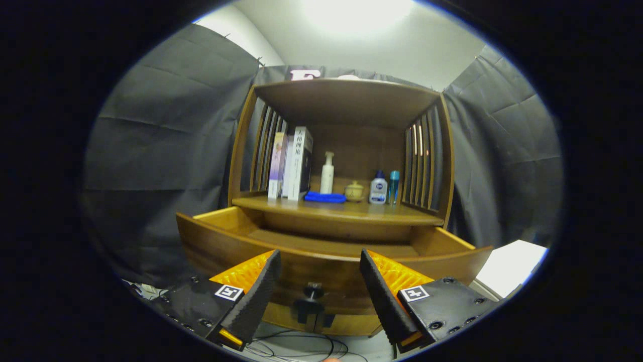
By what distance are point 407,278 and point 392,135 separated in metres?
0.698

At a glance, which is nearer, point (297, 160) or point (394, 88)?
point (394, 88)

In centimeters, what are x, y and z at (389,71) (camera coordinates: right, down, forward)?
(69.0, -143.3, 122.6)

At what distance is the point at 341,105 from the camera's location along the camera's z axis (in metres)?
0.484

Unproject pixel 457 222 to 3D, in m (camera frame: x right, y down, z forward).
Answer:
(0.871, 0.265, 0.796)

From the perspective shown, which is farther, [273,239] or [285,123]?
[285,123]

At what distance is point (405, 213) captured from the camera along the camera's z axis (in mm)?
393

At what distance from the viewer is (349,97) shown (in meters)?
0.422

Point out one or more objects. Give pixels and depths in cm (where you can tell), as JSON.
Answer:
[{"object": "countertop", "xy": [341, 211]}, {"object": "drawer", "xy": [321, 251]}, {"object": "folded blue cloth", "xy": [325, 197], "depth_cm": 52.6}, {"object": "slim teal bottle", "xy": [394, 186], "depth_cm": 56.9}, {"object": "wooden cabinet", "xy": [346, 151], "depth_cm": 67.8}, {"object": "white pump bottle", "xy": [327, 173], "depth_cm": 58.4}]

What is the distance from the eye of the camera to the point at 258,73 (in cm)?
99.3

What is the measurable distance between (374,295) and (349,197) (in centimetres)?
50.8

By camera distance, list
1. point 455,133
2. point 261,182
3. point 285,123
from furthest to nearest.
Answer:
point 455,133
point 285,123
point 261,182

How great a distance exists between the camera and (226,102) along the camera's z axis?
82.0 cm

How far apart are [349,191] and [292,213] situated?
0.965 feet

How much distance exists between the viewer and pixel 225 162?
855 millimetres

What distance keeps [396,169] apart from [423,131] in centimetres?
24.4

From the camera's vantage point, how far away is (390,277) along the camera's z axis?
90mm

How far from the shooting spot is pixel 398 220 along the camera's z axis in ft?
1.038
